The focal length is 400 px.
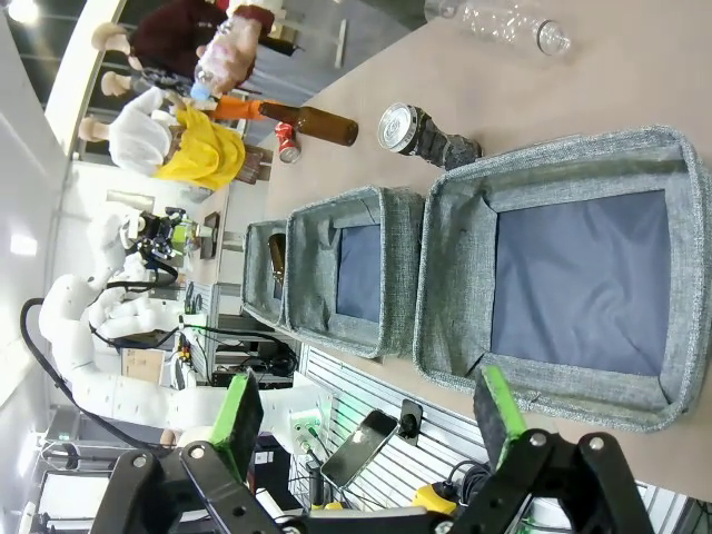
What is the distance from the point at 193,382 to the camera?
248.6 cm

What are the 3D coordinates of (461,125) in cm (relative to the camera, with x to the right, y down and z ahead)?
(14.1, -20.5, 50.9)

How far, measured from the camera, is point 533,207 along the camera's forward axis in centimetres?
39.9

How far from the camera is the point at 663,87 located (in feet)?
0.892

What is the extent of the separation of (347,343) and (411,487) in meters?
0.365

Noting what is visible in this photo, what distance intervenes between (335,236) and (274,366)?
82.72 inches

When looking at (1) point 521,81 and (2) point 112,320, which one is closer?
(1) point 521,81

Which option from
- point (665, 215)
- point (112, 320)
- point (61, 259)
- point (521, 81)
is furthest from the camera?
point (61, 259)

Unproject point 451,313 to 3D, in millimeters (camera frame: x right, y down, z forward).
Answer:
(108, 41, 451)

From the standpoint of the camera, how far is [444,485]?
2.044 feet

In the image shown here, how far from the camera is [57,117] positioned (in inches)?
150.80

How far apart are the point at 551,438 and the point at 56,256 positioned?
602.9cm

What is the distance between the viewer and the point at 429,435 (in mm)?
699

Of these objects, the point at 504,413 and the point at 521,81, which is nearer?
the point at 504,413

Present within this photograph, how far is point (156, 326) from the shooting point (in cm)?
226.0

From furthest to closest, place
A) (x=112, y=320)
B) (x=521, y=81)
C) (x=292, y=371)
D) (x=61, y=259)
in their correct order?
(x=61, y=259) → (x=292, y=371) → (x=112, y=320) → (x=521, y=81)

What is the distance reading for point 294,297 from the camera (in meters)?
0.731

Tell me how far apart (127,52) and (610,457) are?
2150mm

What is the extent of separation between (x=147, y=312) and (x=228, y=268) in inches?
23.03

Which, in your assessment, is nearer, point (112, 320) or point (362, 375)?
point (362, 375)

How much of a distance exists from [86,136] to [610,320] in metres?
2.514

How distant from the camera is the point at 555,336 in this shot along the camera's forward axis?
1.193 feet

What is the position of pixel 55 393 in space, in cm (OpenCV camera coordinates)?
(-421.0, 162.3, 439.3)
